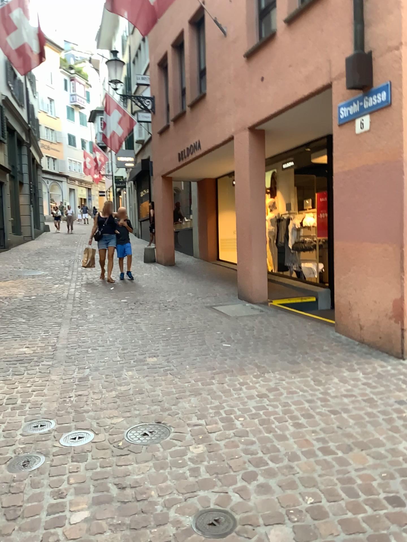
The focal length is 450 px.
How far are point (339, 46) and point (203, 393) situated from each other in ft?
12.0

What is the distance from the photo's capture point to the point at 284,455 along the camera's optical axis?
2471 millimetres

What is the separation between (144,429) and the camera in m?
2.82

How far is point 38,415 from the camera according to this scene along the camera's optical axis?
309cm

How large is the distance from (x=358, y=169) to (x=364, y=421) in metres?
2.57

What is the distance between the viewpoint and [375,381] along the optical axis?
3486 millimetres

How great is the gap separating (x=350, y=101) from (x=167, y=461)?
143 inches

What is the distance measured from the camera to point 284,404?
3123mm

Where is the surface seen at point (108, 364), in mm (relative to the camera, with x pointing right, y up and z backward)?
(-860, -903, -4090)

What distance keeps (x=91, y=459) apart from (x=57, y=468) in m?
0.18

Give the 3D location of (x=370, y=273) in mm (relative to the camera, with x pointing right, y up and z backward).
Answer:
(1663, -80, -4441)

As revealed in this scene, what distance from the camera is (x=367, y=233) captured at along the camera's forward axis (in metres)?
4.45

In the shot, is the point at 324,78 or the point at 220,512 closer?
the point at 220,512

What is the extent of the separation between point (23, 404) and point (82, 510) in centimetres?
141

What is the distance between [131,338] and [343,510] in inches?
126

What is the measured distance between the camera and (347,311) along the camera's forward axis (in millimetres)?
4648

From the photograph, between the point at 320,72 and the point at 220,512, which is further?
the point at 320,72

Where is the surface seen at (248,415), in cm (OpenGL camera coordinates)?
(30, -100, -298)

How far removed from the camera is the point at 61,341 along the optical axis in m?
4.80

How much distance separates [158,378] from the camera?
12.2 ft
